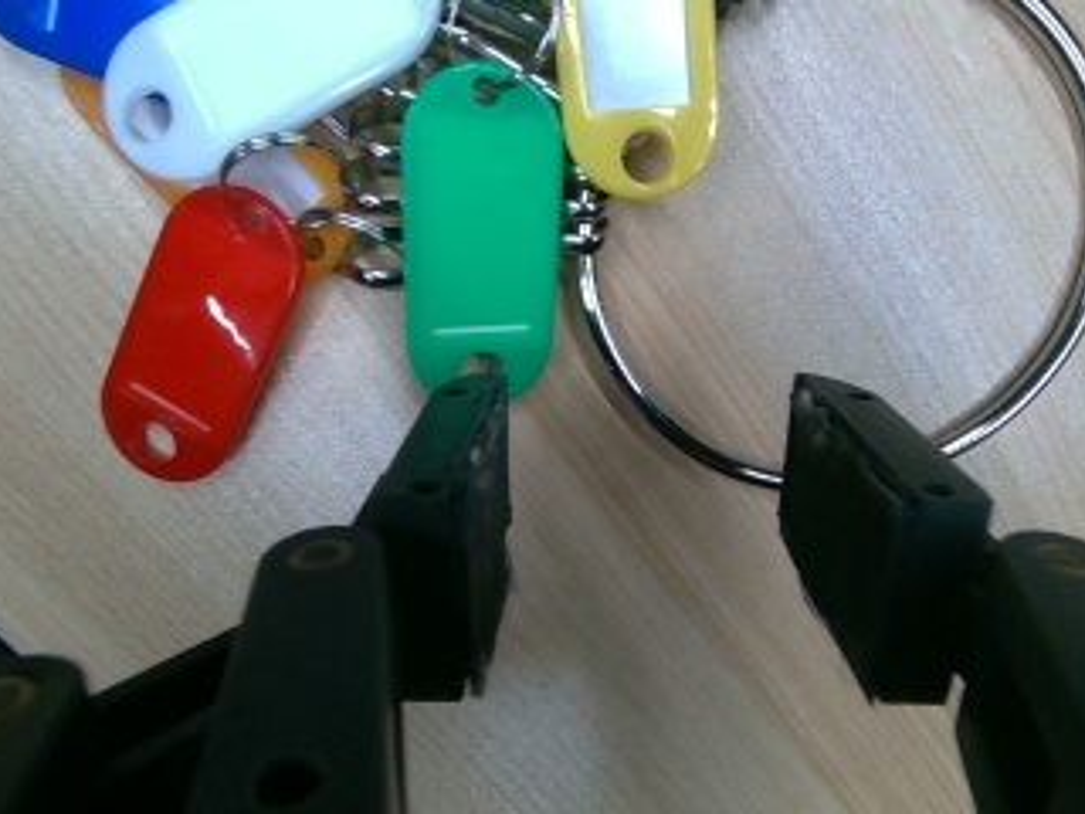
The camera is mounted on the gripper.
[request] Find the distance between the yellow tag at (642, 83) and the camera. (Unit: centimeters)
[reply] 9.9 centimeters
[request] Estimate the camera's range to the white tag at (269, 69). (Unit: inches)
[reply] 3.7 inches
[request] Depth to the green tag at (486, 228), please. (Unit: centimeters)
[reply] 10.2 centimeters
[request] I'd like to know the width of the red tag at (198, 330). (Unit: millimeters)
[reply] 21 millimeters
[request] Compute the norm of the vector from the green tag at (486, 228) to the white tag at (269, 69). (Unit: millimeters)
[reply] 34 millimeters
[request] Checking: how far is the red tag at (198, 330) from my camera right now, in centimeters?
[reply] 10.5 centimeters
